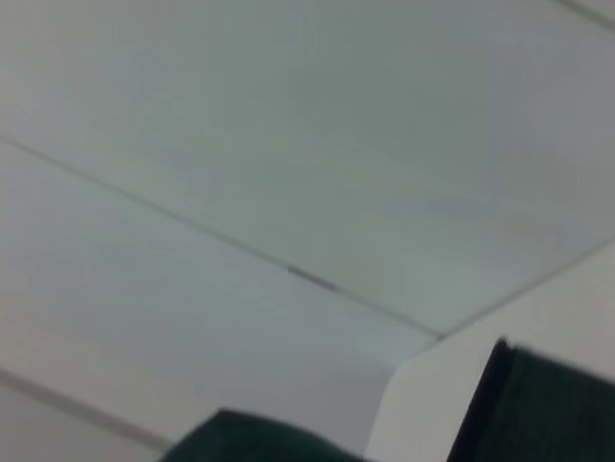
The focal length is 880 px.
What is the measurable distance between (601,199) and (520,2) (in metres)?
0.15

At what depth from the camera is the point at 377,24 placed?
1.451 feet

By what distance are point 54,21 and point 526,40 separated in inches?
10.38

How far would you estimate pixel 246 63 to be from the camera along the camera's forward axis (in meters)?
0.49

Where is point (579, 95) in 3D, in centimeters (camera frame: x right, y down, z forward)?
(13.9, -6.9, 45.4)

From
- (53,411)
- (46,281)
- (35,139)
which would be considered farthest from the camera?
(53,411)

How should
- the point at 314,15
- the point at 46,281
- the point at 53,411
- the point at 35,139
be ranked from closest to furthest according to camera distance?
the point at 314,15, the point at 35,139, the point at 46,281, the point at 53,411

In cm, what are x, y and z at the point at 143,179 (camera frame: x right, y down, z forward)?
(-11.5, -3.7, 62.0)

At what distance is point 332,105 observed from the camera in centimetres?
50.0

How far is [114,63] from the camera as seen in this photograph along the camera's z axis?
52.1 cm

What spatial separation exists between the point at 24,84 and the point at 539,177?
1.071 feet

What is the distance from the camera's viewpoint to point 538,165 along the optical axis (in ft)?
1.66

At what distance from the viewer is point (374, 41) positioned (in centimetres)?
45.3

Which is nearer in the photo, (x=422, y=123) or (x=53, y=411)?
(x=422, y=123)

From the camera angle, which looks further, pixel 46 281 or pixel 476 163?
pixel 46 281

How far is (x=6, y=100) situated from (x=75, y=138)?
50 millimetres

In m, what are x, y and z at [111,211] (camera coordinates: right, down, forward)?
(-0.150, -0.015, 0.675)

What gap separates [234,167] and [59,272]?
0.31 meters

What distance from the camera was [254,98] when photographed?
510 millimetres

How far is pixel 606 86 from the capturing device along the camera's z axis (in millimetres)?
444

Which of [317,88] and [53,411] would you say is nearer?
[317,88]

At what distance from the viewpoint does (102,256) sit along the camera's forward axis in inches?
29.53

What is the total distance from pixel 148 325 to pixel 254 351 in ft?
0.36
